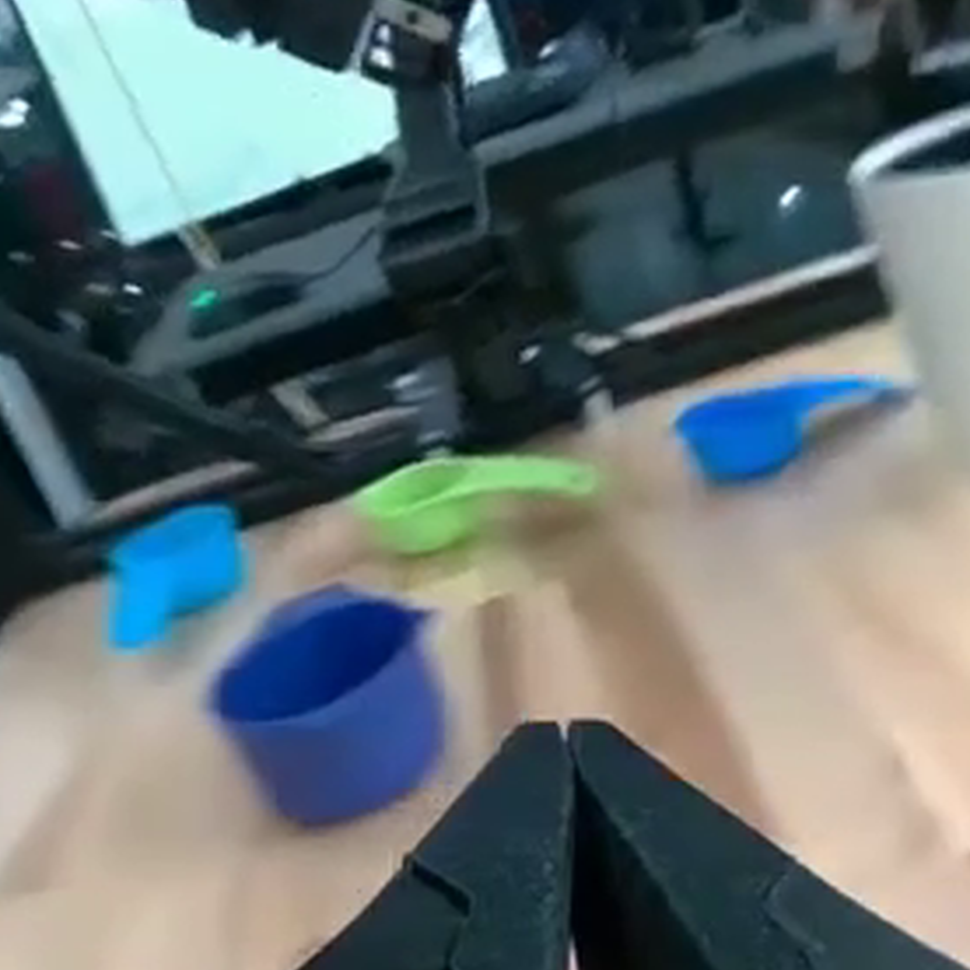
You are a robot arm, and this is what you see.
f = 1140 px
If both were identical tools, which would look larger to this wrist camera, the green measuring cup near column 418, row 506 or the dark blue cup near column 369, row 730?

the dark blue cup

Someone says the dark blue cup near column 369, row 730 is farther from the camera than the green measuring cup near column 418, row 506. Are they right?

no

